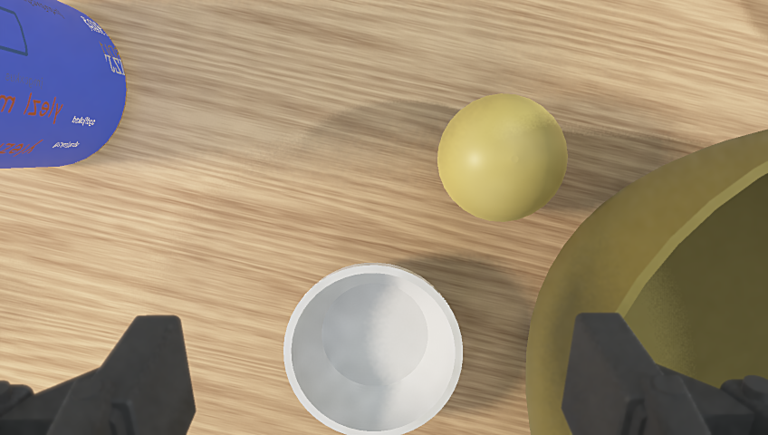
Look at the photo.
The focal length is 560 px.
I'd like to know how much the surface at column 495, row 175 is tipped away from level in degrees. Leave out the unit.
22
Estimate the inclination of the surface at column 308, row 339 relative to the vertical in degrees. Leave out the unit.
34
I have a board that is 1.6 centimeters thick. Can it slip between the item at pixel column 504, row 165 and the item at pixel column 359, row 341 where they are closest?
yes
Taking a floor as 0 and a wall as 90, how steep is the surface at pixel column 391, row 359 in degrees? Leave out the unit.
0
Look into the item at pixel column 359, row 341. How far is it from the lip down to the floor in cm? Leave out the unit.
2.2
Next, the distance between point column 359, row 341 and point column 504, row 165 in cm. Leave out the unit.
10.2
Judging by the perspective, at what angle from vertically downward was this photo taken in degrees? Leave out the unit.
7
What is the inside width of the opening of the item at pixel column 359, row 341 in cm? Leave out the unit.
6.4
